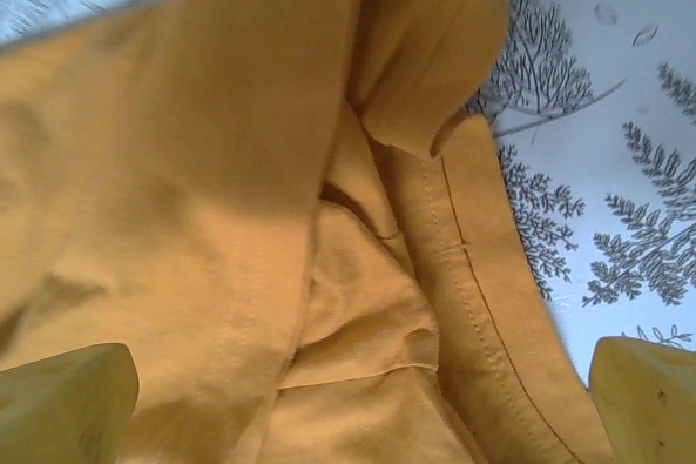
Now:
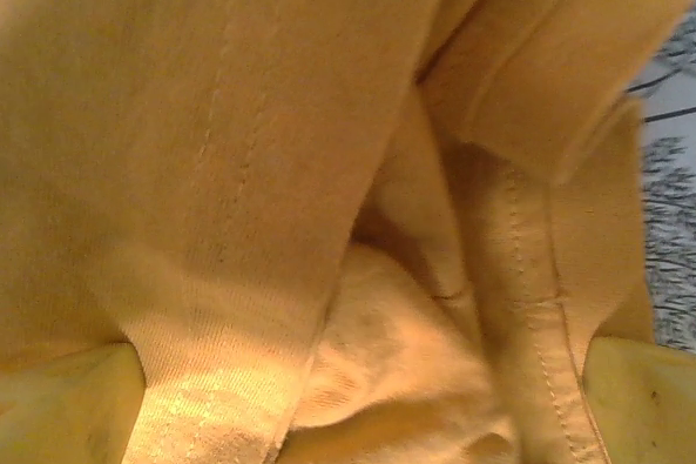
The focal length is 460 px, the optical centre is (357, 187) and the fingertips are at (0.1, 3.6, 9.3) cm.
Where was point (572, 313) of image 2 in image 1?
[473, 255]
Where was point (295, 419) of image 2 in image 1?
[301, 339]
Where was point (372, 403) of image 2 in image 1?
[348, 320]
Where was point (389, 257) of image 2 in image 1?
[346, 209]
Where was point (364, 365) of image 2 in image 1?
[340, 283]
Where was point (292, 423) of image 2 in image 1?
[300, 342]
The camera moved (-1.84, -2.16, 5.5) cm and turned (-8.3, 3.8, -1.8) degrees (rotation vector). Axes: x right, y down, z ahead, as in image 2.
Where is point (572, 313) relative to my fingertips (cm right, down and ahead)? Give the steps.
In image 1: (473, 255)
Lens distortion: small
With the camera's turn undone = (473, 255) rotated by (8.3, -3.8, 1.8) degrees = (439, 190)
Shift in x = 439 - 572 = -133 px
Pixels from centre = 439 - 357 = 82 px
Depth = (focal length · move right - pixels from centre · move ahead) / shift = (460 · (-1.84) - 82 · 5.5) / (-133) = (-846.4 - 451) / (-133) = -1297.4 / (-133) = 9.8 cm
Right of the camera = (x - centre x) · depth / focal length = (572 - 357) · 9.8 / 460 = 4.6 cm
Down from the camera = (y - centre y) · depth / focal length = (313 - 187) · 9.8 / 460 = 2.7 cm
From the fingertips = (right, down, depth) - fingertips = (4.6, 2.7, 9.8) - (0.1, 3.6, 9.3) = (4.5, -0.9, 0.5) cm
If I closed now, would that point be between the fingertips? maybe
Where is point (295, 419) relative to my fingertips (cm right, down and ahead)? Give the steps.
In image 1: (301, 339)
Lens distortion: small
With the camera's turn undone = (301, 339) rotated by (8.3, -3.8, 1.8) degrees = (269, 267)
Shift in y = 267 - 419 = -152 px
Pixels from centre = 267 - 187 = 80 px
Depth = (focal length · move down - pixels from centre · move ahead) / shift = (460 · (-2.16) - 80 · 5.5) / (-152) = (-993.6 - 440) / (-152) = -1433.6 / (-152) = 9.4 cm
Right of the camera = (x - centre x) · depth / focal length = (295 - 357) · 9.4 / 460 = -1.3 cm
Down from the camera = (y - centre y) · depth / focal length = (419 - 187) · 9.4 / 460 = 4.7 cm
From the fingertips = (right, down, depth) - fingertips = (-1.3, 4.7, 9.4) - (0.1, 3.6, 9.3) = (-1.4, 1.1, 0.1) cm
If I closed now, would that point be between the fingertips? maybe
